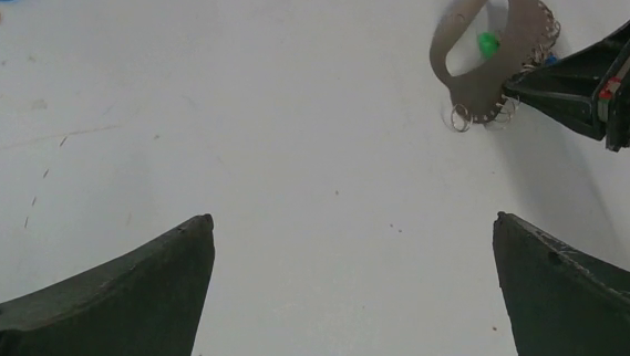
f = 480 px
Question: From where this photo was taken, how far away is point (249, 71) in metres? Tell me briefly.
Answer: Estimated at 0.323 m.

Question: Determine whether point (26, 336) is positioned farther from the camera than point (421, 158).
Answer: No

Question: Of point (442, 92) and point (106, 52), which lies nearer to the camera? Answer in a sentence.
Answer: Point (106, 52) is nearer the lens.

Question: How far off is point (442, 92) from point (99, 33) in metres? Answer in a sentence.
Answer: It comes to 0.251 m.

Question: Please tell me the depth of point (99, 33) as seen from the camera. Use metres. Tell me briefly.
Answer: Close to 0.294 m.

